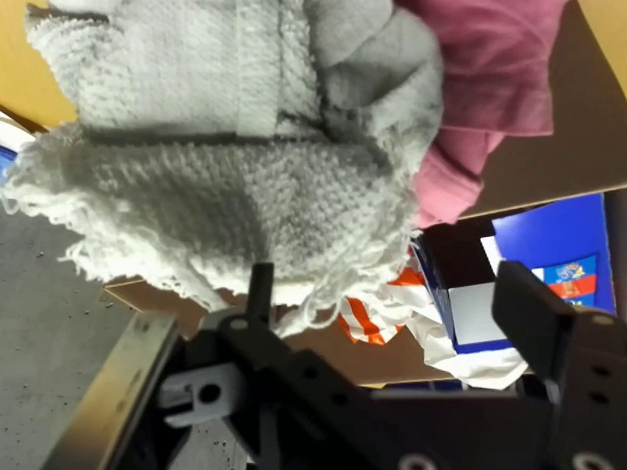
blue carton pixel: (554, 236)
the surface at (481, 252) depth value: 21 inches
